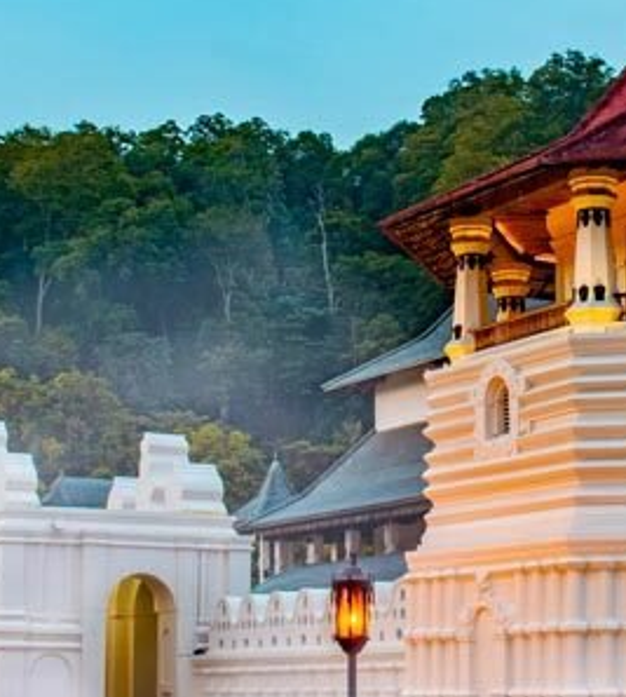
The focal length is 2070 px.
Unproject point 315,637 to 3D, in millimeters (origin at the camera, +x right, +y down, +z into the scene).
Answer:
(37, 4238, 30450)

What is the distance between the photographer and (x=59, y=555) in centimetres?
3282

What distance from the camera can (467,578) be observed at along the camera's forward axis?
82.3 feet

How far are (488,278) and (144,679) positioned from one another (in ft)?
35.5

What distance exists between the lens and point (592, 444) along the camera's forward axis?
23.5 meters

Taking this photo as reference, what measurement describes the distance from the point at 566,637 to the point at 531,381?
320 centimetres

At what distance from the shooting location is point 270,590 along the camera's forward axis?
132 feet

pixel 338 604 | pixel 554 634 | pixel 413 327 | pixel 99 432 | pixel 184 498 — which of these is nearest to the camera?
pixel 338 604

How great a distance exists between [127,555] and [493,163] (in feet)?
154

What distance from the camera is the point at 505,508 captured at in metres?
25.0

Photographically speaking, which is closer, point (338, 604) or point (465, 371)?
point (338, 604)

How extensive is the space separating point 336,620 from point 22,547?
52.4ft

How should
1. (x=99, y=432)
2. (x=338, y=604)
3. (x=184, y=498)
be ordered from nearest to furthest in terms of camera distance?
(x=338, y=604) < (x=184, y=498) < (x=99, y=432)

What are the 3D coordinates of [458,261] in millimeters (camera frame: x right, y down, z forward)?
(1903, -1136, 26980)

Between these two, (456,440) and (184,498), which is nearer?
(456,440)

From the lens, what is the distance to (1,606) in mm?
32331

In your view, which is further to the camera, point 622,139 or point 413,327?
point 413,327

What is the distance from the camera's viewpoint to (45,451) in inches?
2522

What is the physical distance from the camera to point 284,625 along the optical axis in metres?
31.3

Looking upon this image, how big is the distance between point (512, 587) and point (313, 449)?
156 feet

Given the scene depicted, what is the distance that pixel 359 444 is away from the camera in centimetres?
4666

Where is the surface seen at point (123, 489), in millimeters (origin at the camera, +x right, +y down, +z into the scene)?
(-3165, 2346, 34651)

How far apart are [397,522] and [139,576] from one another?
768 cm
